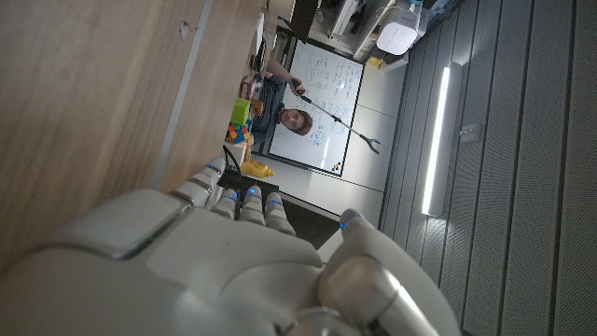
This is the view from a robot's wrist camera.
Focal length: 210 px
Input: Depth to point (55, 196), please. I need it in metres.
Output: 0.121 m.
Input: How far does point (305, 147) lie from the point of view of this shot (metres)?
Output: 2.021 m.
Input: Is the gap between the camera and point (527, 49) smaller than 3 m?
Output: Yes.
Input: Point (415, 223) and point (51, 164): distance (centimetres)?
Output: 216.8 cm.
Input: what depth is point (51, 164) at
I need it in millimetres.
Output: 115 mm.
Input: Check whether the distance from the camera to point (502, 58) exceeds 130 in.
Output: No.
